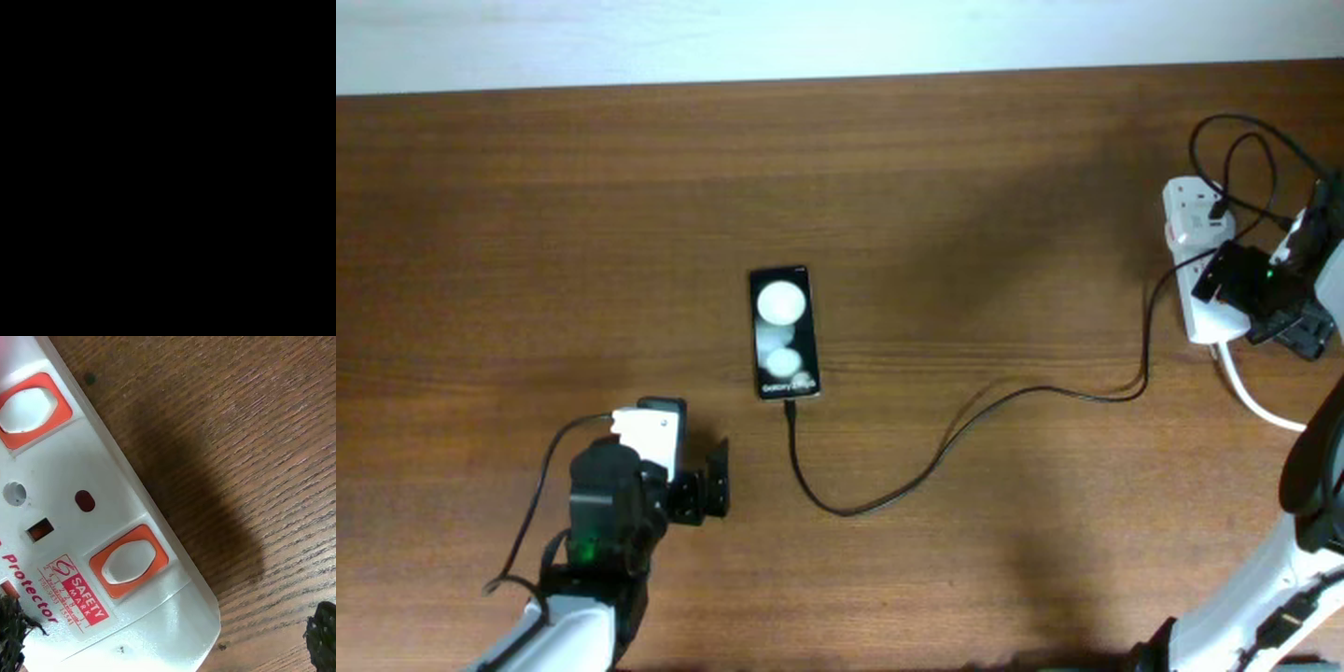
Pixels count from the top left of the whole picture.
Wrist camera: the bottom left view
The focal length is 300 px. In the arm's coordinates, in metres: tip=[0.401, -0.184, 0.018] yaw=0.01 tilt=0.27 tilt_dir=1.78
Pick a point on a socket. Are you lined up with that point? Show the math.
Socket: pixel (75, 448)
Where the gripper would land: (170, 607)
Offset right in the picture: about -0.029 m
Offset up in the picture: about 0.051 m
Picture right, in the arm's axes = (cos(yaw), sin(yaw)) = (cos(0.01), sin(0.01)) = (1.000, 0.010)
Picture up, in the arm's axes = (-sin(yaw), cos(yaw)) = (-0.010, 1.000)
Move = offset right * picture right + offset up * picture up = -0.029 * (1.000, 0.010) + 0.051 * (-0.010, 1.000) = (-0.030, 0.051) m
Target = tip + move = (0.401, -0.184) + (-0.030, 0.051) = (0.371, -0.133) m
Length of the move = sqrt((-0.030)^2 + 0.051^2) = 0.059 m
Lined up (within 0.02 m)? 0.059 >= 0.02, so no
